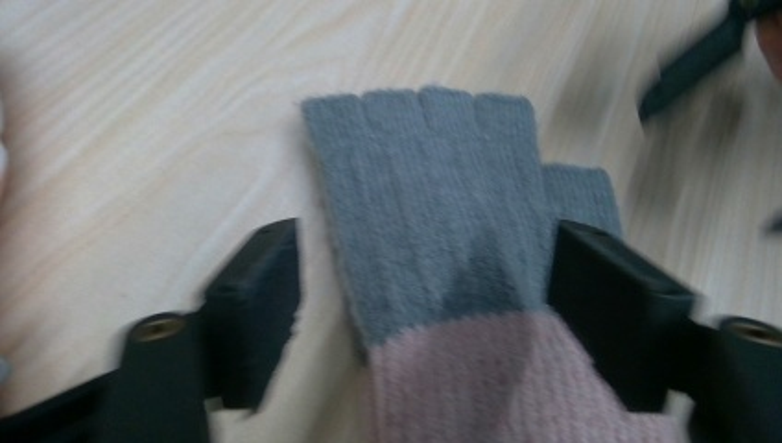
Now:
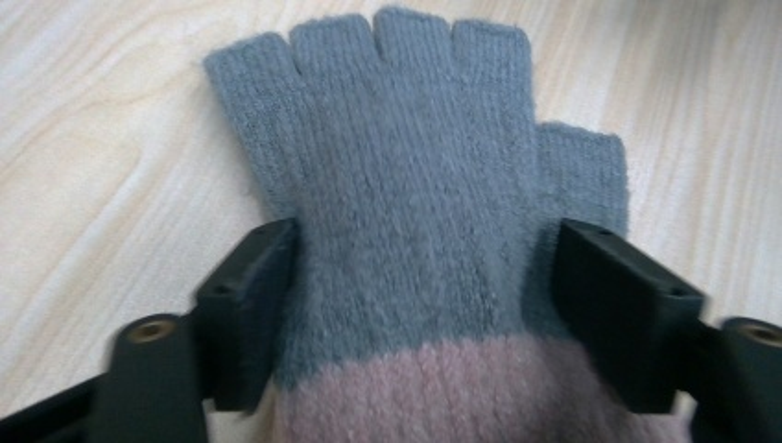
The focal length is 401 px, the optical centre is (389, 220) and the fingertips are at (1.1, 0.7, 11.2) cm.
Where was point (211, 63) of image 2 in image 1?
[307, 106]
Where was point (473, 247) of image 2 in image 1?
[495, 252]
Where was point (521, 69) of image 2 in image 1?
[527, 127]
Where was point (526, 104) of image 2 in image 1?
[532, 151]
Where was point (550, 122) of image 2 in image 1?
[551, 163]
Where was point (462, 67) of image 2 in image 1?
[483, 128]
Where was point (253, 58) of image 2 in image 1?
[338, 109]
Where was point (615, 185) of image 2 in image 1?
[606, 202]
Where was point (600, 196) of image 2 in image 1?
[596, 210]
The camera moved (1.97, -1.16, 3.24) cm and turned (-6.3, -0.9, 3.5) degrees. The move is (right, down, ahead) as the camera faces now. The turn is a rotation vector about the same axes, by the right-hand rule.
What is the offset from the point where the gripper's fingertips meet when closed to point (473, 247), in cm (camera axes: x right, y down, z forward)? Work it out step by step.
In image 1: (495, 252)
Lens distortion: small
Corrected for the turn = (495, 252) rotated by (6.3, 0.9, -3.5) degrees = (502, 201)
Disparity in y = 201 − 247 = -46 px
Pixels from centre = 201 − 220 = -19 px
Depth = (focal length × move down − pixels from centre × move ahead) / disparity = (401 × (-1.16) − (-19) × 3.24) / (-46) = (-465.16 − (-61.56)) / (-46) = -403.6 / (-46) = 8.8 cm
Right of the camera = (x − centre x) × depth / focal length = (473 − 389) × 8.8 / 401 = 1.8 cm
Down from the camera = (y − centre y) × depth / focal length = (247 − 220) × 8.8 / 401 = 0.6 cm
Offset = (right, down, depth) − fingertips = (1.8, 0.6, 8.8) − (1.1, 0.7, 11.2) = (0.7, -0.1, -2.4) cm
Between the fingers? yes
